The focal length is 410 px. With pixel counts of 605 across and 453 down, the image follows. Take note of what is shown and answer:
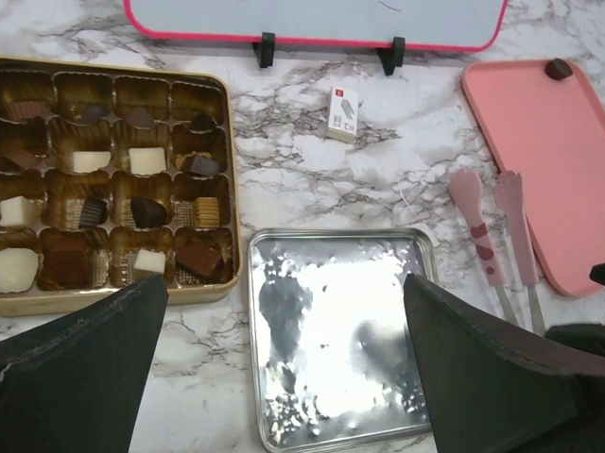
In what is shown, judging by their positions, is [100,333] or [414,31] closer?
[100,333]

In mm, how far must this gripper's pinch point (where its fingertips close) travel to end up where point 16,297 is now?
198

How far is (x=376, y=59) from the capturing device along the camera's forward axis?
1.585ft

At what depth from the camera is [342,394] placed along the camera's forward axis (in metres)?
0.34

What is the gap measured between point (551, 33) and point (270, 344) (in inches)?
24.40

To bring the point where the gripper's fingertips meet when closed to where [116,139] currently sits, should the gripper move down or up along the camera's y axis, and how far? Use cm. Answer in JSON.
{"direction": "up", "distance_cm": 8.8}

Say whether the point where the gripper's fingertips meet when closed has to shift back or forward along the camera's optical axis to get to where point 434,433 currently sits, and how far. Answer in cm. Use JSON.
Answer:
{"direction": "back", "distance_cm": 3.3}

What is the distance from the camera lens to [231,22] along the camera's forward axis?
39.4cm

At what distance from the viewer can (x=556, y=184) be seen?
499 millimetres

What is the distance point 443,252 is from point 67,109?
0.37m

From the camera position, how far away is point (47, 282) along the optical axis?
0.886 feet

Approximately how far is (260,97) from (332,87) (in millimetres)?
84

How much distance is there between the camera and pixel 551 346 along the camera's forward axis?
8.3 centimetres

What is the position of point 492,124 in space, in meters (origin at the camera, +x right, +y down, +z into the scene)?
(0.233, -0.126, 0.500)

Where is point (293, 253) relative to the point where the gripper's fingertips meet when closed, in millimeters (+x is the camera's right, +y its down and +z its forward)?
(-1, 4, 223)

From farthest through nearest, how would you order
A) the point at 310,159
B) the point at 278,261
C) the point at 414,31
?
1. the point at 414,31
2. the point at 310,159
3. the point at 278,261

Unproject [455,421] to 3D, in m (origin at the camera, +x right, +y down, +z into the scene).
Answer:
(0.038, 0.049, 0.101)

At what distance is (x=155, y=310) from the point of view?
13.7 centimetres

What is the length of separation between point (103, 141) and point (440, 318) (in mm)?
303

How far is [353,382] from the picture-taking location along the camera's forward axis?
34.7 centimetres

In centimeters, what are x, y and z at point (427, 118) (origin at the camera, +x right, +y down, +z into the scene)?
(14.6, -12.6, 47.7)

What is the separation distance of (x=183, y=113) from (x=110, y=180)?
0.332 ft

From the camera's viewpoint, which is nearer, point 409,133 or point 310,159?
point 310,159

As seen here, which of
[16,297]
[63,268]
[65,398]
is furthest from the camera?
[63,268]

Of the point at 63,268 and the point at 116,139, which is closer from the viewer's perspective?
the point at 63,268

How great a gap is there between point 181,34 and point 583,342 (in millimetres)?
408

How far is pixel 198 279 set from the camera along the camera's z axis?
12.35 inches
